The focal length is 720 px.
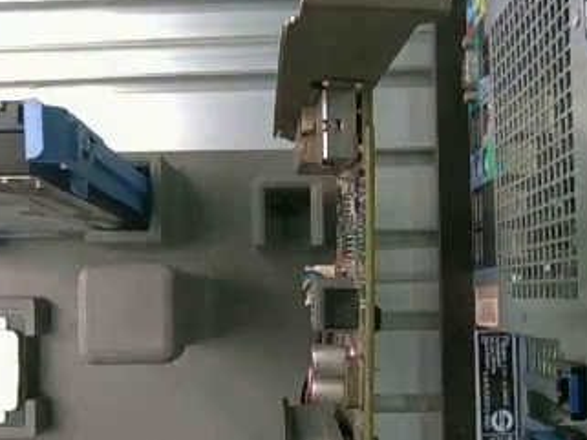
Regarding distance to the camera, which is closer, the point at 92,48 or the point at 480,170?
the point at 480,170

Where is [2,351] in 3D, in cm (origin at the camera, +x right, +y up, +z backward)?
(-13.8, -6.3, -33.7)

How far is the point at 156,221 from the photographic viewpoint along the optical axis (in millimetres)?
319

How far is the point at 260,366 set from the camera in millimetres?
349

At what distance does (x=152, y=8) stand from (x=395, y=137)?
0.139 m

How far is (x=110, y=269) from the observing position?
21.3 centimetres

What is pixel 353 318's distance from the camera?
0.143 metres

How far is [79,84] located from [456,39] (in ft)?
0.611

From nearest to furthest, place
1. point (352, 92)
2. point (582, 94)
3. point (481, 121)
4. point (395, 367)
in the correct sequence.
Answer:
point (352, 92)
point (582, 94)
point (481, 121)
point (395, 367)

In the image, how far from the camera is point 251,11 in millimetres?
371

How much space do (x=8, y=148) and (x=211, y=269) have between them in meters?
0.161

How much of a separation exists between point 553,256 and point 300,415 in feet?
0.403

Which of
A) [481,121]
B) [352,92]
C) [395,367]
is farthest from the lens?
[395,367]

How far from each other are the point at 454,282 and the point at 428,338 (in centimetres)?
3.4

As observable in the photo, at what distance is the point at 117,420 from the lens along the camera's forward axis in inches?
13.67

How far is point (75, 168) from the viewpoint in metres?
0.222

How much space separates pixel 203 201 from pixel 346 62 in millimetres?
233

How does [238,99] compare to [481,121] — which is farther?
[238,99]

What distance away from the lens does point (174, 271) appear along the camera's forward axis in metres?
0.217

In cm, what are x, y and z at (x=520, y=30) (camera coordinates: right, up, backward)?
(8.2, 6.8, -26.7)

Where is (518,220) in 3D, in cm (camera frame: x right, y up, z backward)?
(8.5, 0.0, -27.3)

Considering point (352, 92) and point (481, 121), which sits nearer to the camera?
point (352, 92)

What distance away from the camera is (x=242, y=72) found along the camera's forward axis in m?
0.368
